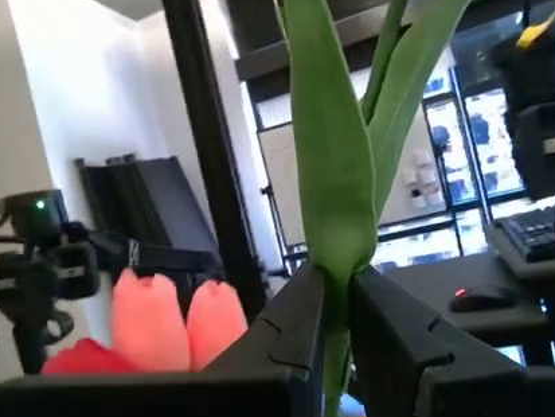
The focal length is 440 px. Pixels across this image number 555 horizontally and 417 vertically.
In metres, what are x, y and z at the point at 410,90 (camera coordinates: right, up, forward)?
(0.031, 0.027, 0.100)

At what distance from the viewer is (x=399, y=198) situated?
3.021m

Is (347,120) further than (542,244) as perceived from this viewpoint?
No

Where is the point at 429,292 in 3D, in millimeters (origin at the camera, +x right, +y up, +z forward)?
(350, -193, 984)

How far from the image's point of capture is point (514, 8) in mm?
2904

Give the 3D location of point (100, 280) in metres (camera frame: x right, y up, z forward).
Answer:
(-0.206, -0.084, 0.521)

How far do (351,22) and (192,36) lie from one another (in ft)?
10.141

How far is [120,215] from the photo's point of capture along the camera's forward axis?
3032 mm

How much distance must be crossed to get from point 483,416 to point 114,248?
0.608m

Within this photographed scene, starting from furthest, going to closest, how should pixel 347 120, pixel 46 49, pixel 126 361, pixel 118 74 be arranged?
pixel 118 74, pixel 46 49, pixel 126 361, pixel 347 120

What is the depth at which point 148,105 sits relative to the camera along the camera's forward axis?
11.838 ft

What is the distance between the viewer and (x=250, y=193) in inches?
132.81

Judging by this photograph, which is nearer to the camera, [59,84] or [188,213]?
[59,84]

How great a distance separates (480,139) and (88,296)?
10.094 feet

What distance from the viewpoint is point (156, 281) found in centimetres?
18.9

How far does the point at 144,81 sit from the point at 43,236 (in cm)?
337.7

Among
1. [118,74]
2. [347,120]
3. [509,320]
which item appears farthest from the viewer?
[118,74]

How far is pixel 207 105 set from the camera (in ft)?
1.662

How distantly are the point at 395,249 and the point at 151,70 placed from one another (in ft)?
7.840

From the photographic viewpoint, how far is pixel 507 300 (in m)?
0.794

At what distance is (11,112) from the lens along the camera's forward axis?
279.0 cm

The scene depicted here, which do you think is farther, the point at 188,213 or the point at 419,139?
the point at 188,213

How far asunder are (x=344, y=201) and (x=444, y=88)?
3.323 m
